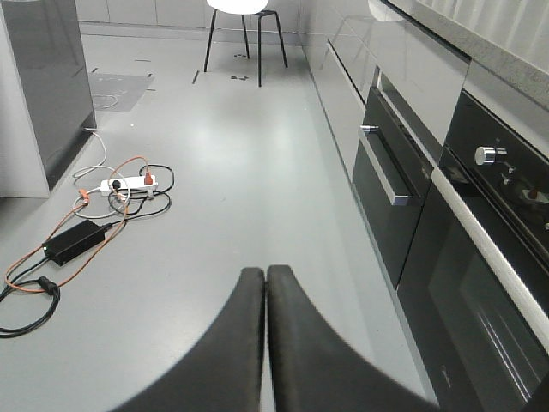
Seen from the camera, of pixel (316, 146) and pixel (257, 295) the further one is pixel (316, 146).
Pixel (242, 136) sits 2.25 m from the camera.
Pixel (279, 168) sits 1.98 m from the camera.
